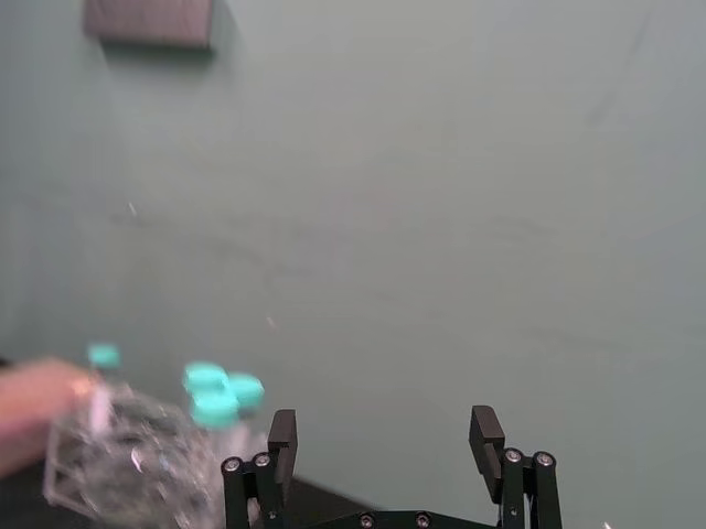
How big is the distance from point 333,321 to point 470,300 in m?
0.22

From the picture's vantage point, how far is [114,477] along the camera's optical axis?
35.7cm

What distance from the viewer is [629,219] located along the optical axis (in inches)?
22.89

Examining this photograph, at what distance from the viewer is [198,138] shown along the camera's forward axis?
757 millimetres

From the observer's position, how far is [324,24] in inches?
26.37

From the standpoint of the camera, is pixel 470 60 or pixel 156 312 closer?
pixel 470 60

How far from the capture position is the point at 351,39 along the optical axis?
2.167 ft

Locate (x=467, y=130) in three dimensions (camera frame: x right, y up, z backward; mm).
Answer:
(167, 196, -628)

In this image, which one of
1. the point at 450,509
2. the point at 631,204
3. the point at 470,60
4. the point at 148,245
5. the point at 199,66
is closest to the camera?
the point at 631,204

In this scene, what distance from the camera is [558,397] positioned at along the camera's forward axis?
24.82 inches

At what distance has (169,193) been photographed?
785 mm

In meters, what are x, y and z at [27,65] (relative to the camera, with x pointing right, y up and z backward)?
(-0.643, 0.396, -0.851)

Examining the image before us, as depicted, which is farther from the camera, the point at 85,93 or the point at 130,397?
the point at 85,93

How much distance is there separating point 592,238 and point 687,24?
0.929 feet

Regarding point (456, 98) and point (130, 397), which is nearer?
point (130, 397)

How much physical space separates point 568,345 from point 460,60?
1.439ft

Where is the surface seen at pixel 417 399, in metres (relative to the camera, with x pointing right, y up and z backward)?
(0.104, -0.214, -0.691)

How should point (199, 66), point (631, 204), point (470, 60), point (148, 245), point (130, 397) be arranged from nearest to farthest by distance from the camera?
point (130, 397), point (631, 204), point (470, 60), point (199, 66), point (148, 245)

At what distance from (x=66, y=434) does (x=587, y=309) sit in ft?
2.06

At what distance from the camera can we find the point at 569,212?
0.60 metres

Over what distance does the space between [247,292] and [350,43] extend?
0.44 m

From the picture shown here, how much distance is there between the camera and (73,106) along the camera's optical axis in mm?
829

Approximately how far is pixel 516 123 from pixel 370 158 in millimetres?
217
